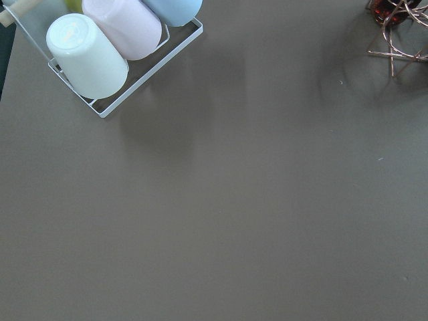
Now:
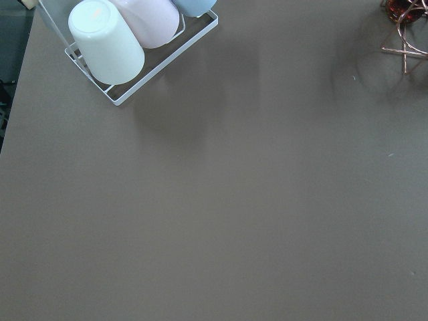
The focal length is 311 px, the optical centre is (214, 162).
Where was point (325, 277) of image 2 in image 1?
[317, 286]
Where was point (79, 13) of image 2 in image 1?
[56, 30]
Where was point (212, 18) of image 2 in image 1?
[196, 26]
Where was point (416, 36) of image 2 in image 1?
[402, 38]
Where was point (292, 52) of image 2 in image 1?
[278, 58]
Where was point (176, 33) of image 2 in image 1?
[160, 42]
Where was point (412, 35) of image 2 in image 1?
[398, 38]
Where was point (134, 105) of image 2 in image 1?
[120, 117]
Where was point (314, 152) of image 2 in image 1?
[303, 159]
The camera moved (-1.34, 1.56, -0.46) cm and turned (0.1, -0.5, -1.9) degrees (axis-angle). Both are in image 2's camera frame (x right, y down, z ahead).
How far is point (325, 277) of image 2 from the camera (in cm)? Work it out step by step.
Same point in image 1: (317, 286)
Lens distortion: small
With the camera's turn undone = (317, 286) rotated by (-0.1, 0.5, 1.9) degrees = (316, 290)
Disparity in y = 290 - 277 = 13 px
Pixels from centre = 290 - 162 = 128 px
Depth = (focal length · move down - pixels from centre · move ahead) / disparity = (311 · 1.56 - 128 · (-0.46)) / 13 = (485.16 - (-58.88)) / 13 = 544.04 / 13 = 41.8 cm
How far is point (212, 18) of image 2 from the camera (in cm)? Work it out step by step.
Same point in image 1: (196, 26)
Lens distortion: small
With the camera's turn undone = (196, 26) rotated by (-0.1, 0.5, 1.9) degrees = (203, 26)
Disparity in x = 203 - 212 = -9 px, too small to triangulate
Depth by eye ≈ 54.4 cm
